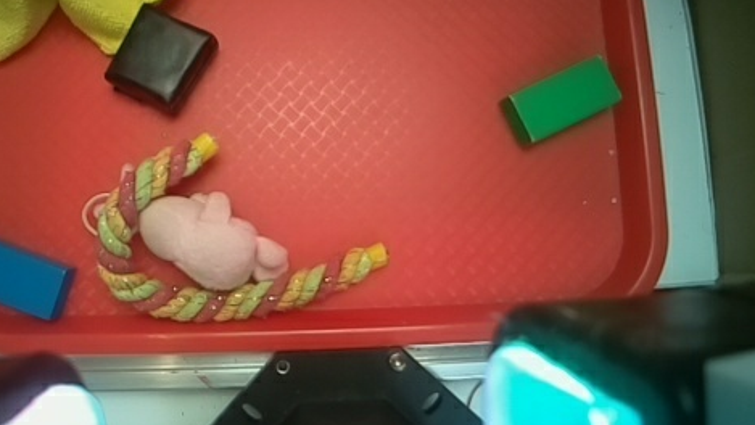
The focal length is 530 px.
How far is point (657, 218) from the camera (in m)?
0.288
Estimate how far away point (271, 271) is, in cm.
27.6
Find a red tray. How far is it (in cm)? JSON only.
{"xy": [366, 65], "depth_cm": 30.2}
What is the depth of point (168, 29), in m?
0.280
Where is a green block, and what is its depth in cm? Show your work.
Pixel: (580, 92)
Edge pixels: (510, 125), (612, 77)
Size in pixels = √((612 − 510)² + (125 − 77)²) = 113 px
True size ≈ 6.6 cm
Distance = focal length × true size ÷ size in pixels = 530 × 6.6 ÷ 113 = 31.0 cm
